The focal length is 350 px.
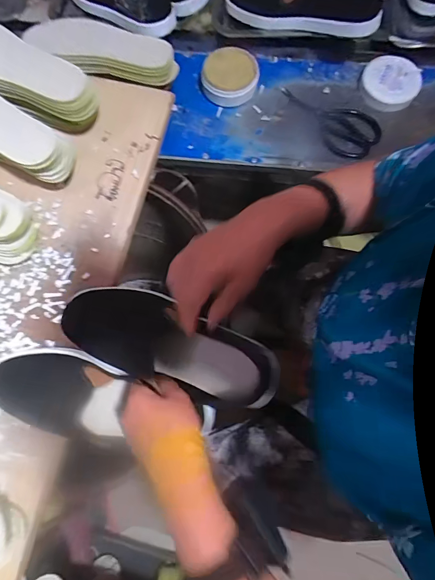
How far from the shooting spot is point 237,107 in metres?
0.66

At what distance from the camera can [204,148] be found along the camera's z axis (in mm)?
626

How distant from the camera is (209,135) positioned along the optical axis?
64.1cm

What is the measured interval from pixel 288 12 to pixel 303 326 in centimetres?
53.4

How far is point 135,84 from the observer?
61.4cm

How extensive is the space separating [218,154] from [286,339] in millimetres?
345

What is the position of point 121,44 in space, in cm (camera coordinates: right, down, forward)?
(-17.7, -45.1, 63.6)

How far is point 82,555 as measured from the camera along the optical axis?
0.85 m

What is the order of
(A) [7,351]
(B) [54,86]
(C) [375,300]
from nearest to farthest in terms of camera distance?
(C) [375,300] → (A) [7,351] → (B) [54,86]

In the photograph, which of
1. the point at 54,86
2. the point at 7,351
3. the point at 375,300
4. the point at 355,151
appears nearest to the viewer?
the point at 375,300

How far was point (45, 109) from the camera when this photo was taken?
0.53 meters

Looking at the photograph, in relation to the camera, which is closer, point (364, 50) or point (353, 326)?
point (353, 326)

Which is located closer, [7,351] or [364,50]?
[7,351]

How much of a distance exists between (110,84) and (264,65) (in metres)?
0.29

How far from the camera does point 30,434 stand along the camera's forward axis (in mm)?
453

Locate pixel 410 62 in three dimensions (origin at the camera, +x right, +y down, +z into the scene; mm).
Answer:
(349, -411, 636)

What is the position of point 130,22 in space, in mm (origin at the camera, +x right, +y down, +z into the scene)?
(-155, -473, 614)

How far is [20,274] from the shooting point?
509 millimetres

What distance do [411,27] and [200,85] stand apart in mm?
398

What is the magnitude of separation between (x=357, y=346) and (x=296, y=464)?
9.72 inches

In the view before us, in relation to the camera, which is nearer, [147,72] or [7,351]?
[7,351]

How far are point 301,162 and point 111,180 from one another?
1.074 ft

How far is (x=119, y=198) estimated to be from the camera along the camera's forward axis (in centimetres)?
55.4
